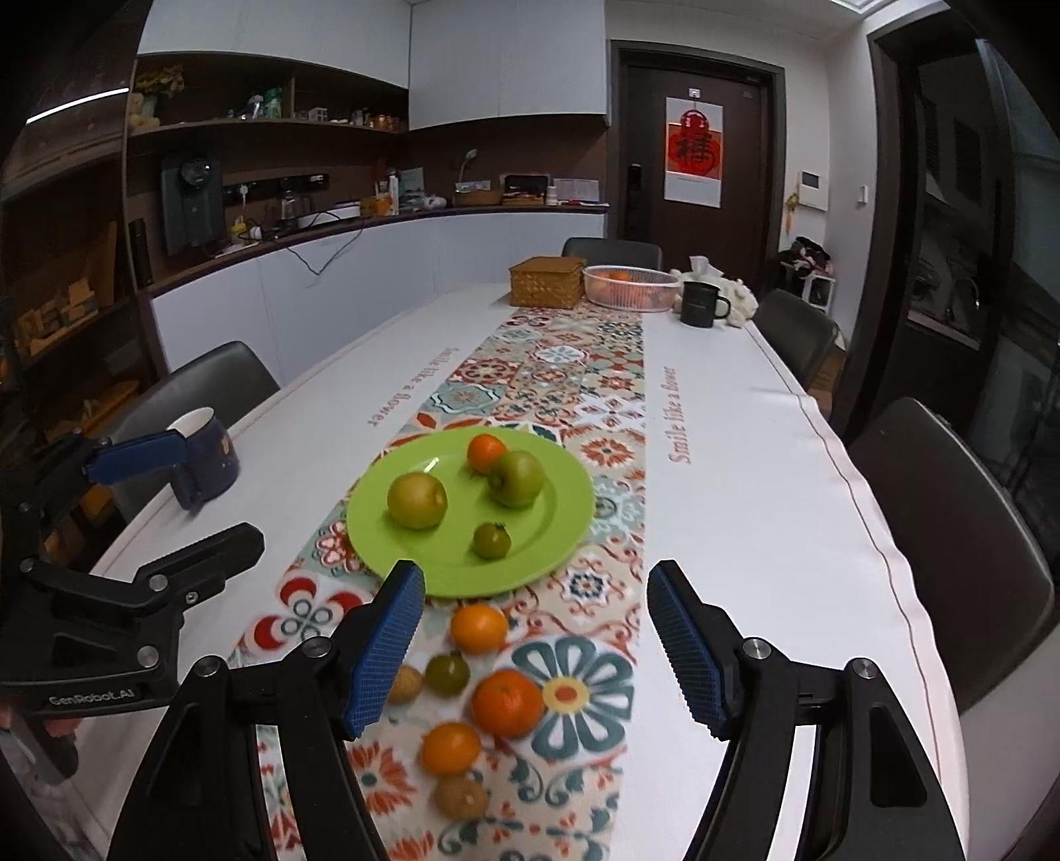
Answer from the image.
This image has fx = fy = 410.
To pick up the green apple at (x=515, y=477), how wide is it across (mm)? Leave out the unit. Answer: 48
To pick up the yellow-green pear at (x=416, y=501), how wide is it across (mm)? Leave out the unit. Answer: 50
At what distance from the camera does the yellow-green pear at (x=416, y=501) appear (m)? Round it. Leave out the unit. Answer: 0.31
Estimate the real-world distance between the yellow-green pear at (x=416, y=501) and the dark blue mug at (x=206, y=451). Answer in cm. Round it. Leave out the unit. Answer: 28
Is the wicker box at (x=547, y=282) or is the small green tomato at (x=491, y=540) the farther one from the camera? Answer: wicker box
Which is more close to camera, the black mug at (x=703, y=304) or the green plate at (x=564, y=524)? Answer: green plate
